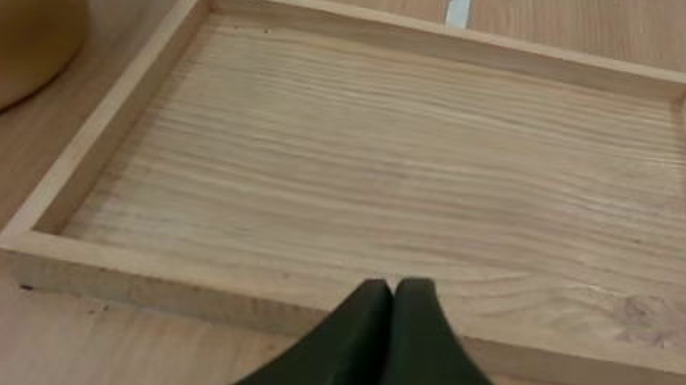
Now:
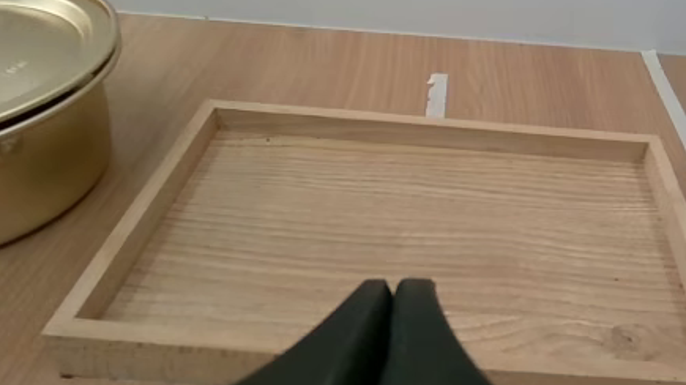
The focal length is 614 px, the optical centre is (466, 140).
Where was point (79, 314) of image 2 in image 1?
[37, 226]
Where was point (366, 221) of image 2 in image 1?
[368, 142]
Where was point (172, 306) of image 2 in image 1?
[146, 221]
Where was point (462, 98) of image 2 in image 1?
[489, 3]
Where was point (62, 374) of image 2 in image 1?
[21, 284]
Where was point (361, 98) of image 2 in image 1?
out of view
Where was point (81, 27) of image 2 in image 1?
out of view
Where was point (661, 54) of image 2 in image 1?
out of view
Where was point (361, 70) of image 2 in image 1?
out of view
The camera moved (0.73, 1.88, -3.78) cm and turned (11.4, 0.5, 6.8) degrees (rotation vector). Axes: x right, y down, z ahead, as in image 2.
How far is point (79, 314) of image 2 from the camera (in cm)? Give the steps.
In image 1: (37, 226)
Lens distortion: small
Corrected for the turn = (37, 226) rotated by (-11.4, -0.5, -6.8) degrees = (25, 412)
Disparity in y = 412 - 314 = 98 px
Pixels from centre = 412 - 140 = 272 px
Depth = (focal length · move down - pixels from centre · move ahead) / disparity = (614 · 1.88 - 272 · (-3.78)) / 98 = (1154.32 - (-1028.16)) / 98 = 2182.48 / 98 = 22.3 cm
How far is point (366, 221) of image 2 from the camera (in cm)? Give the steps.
In image 1: (368, 142)
Lens distortion: small
Corrected for the turn = (368, 142) rotated by (-11.4, -0.5, -6.8) degrees = (369, 278)
Disparity in y = 278 - 221 = 57 px
Pixels from centre = 278 - 140 = 138 px
Depth = (focal length · move down - pixels from centre · move ahead) / disparity = (614 · 1.88 - 138 · (-3.78)) / 57 = (1154.32 - (-521.64)) / 57 = 1675.96 / 57 = 29.4 cm
